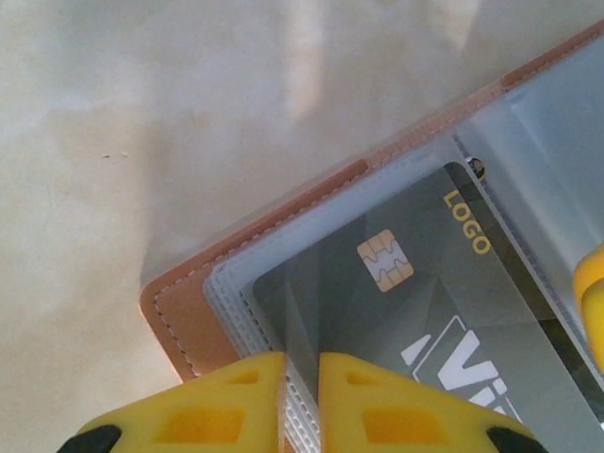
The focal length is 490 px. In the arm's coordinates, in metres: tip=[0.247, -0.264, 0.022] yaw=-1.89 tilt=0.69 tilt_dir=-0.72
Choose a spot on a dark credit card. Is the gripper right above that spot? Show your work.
Dark credit card: at (406, 308)
Where the gripper would land: (299, 375)
Gap right in the image ~ 0.022 m
Gap up in the image ~ 0.014 m
Image right, in the arm's axes = (cos(yaw), sin(yaw)) = (cos(-1.89), sin(-1.89)) = (-0.314, -0.949)
Image up, in the arm's axes = (-sin(yaw), cos(yaw)) = (0.949, -0.314)
Move = gap right * image right + gap up * image up = 0.022 * (-0.314, -0.949) + 0.014 * (0.949, -0.314) = (0.006, -0.025) m
Goal = tip + move = (0.247, -0.264) + (0.006, -0.025) = (0.253, -0.289) m
Distance to move = sqrt(0.006**2 + (-0.025)**2) = 0.026 m
Lined up (within 0.02 m)? 0.026 >= 0.02, so no
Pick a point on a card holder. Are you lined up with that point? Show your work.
Card holder: at (178, 320)
Where the gripper would land: (299, 375)
Gap right in the image ~ -0.024 m
Gap up in the image ~ 0.011 m
Image right, in the arm's axes = (cos(yaw), sin(yaw)) = (cos(-1.89), sin(-1.89)) = (-0.314, -0.949)
Image up, in the arm's axes = (-sin(yaw), cos(yaw)) = (0.949, -0.314)
Move = gap right * image right + gap up * image up = -0.024 * (-0.314, -0.949) + 0.011 * (0.949, -0.314) = (0.018, 0.019) m
Goal = tip + move = (0.247, -0.264) + (0.018, 0.019) = (0.265, -0.245) m
Distance to move = sqrt(0.018**2 + 0.019**2) = 0.026 m
Lined up (within 0.02 m)? 0.026 >= 0.02, so no
